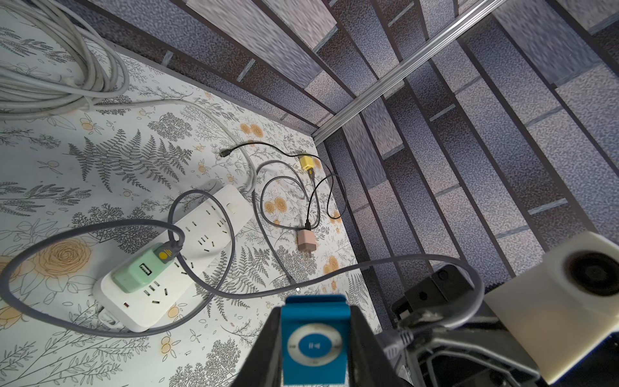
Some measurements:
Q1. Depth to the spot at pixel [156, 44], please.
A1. 16.8 in

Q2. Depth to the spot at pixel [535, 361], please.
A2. 4.7 in

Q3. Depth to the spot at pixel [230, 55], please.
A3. 19.6 in

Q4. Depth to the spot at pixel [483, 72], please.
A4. 23.7 in

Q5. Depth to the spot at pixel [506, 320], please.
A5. 5.3 in

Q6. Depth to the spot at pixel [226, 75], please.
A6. 21.1 in

